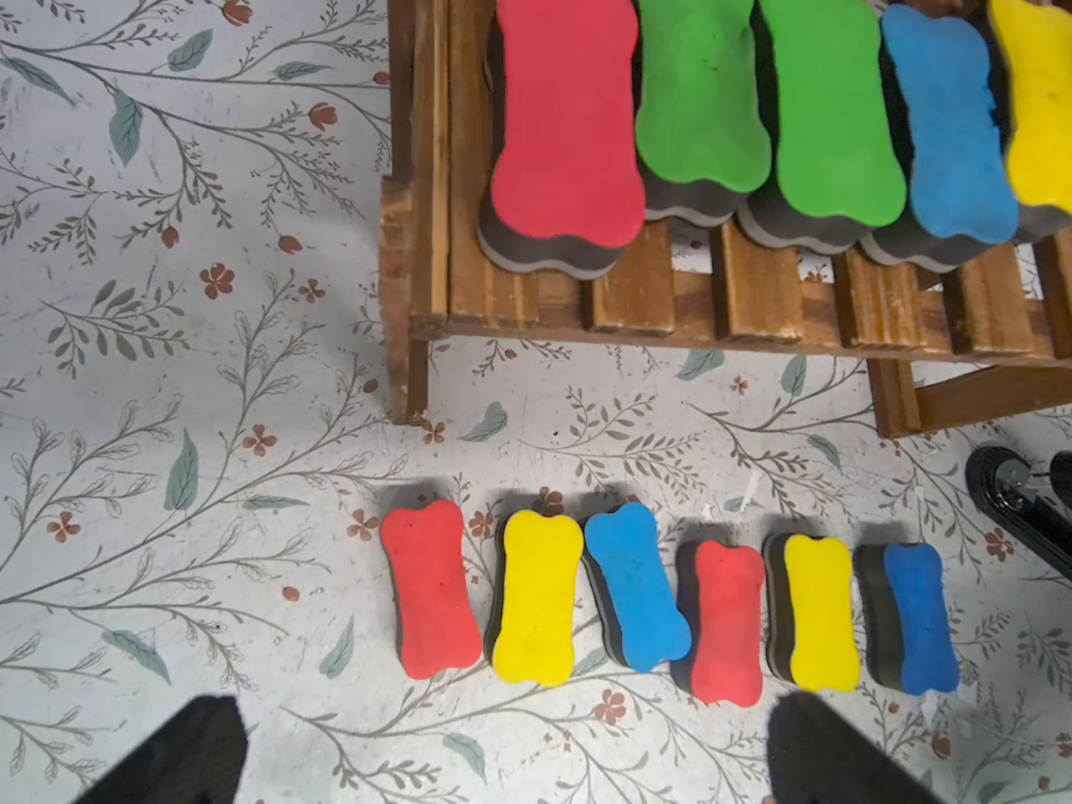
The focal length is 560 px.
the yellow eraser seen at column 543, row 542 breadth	3.4 cm.
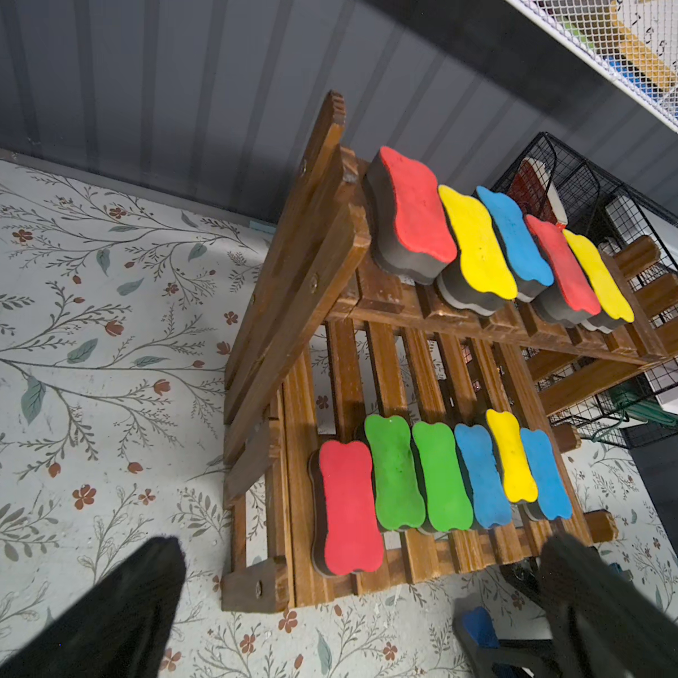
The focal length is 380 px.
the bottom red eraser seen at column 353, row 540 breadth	3.0 cm.
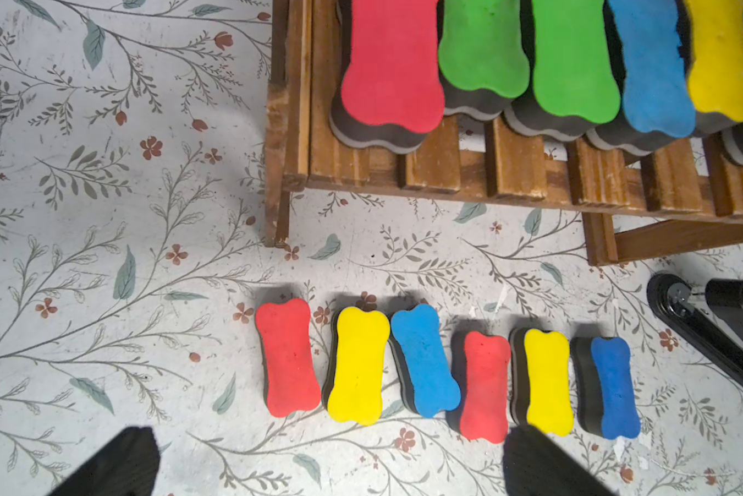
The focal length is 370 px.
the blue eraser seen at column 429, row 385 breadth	3.5 cm.
